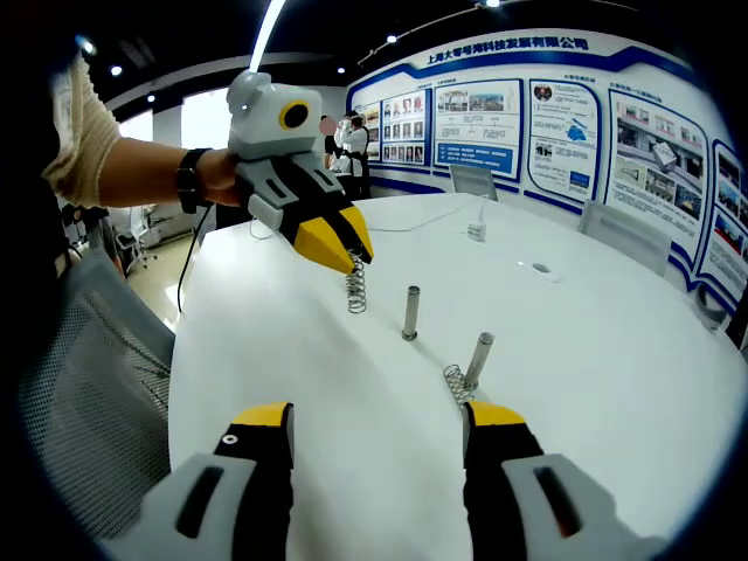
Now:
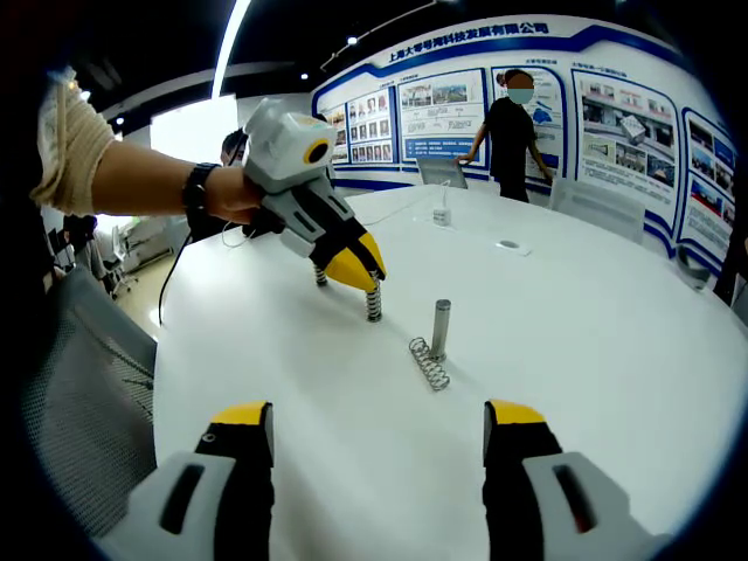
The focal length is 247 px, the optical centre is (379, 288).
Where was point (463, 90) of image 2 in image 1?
[500, 99]
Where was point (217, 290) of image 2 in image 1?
[241, 283]
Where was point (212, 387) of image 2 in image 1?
[230, 390]
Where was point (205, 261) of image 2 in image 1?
[229, 250]
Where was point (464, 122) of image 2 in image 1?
[499, 132]
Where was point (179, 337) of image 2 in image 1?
[198, 329]
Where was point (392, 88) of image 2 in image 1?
[428, 90]
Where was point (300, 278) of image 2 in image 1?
[327, 282]
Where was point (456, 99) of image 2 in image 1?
[492, 108]
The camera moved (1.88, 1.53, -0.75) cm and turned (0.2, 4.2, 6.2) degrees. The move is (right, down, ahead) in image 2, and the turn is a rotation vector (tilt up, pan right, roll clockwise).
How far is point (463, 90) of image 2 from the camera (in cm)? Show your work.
In image 1: (500, 99)
Lens distortion: too large to triangulate
Depth by eye ≈ 168.1 cm
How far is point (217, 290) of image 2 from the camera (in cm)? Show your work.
In image 1: (241, 283)
Lens distortion: too large to triangulate
Depth by eye ≈ 33.7 cm
